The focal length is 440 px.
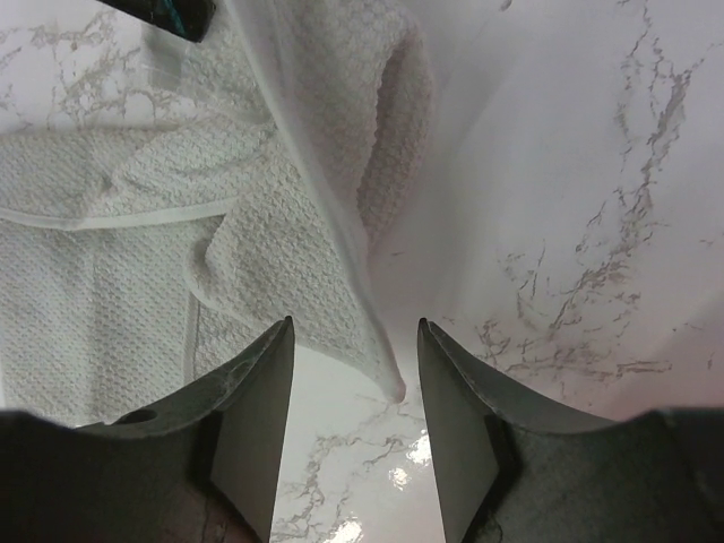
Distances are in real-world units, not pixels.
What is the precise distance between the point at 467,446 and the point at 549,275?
0.121 m

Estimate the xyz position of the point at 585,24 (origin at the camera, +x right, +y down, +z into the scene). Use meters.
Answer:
(0.088, -0.097, 0.170)

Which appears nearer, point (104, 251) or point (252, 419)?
point (252, 419)

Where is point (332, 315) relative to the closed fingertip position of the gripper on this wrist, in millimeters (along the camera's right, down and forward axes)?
(-10, -3, 38)

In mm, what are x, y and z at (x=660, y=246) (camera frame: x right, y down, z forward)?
(116, -10, 169)

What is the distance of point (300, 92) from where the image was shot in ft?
0.473

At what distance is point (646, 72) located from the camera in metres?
0.165

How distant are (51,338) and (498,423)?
29.6 centimetres

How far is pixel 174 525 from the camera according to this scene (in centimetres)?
6.1

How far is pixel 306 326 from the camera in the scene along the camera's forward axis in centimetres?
19.2

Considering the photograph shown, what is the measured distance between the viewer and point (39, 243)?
0.269 meters

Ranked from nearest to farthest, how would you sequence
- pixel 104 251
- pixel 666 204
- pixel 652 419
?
pixel 652 419 < pixel 666 204 < pixel 104 251

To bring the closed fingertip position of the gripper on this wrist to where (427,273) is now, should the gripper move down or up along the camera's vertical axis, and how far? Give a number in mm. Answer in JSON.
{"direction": "up", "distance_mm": 21}

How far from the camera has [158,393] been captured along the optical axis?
0.861ft

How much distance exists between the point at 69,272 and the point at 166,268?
0.067m

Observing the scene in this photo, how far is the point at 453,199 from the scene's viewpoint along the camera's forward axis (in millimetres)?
194

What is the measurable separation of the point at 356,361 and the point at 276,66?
11.7 centimetres

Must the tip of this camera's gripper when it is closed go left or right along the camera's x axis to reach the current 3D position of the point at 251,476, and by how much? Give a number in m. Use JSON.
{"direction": "left", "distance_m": 0.021}

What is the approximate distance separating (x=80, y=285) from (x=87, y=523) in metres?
0.262

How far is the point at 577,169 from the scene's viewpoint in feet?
0.577

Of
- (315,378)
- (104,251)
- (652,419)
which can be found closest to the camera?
(652,419)

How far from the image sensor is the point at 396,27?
15.2cm

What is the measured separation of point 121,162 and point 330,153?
15.1cm

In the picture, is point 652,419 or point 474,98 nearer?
point 652,419

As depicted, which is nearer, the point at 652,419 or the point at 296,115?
the point at 652,419

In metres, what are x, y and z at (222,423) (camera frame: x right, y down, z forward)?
(-0.023, 0.025, 0.073)

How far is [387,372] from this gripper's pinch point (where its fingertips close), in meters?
0.041
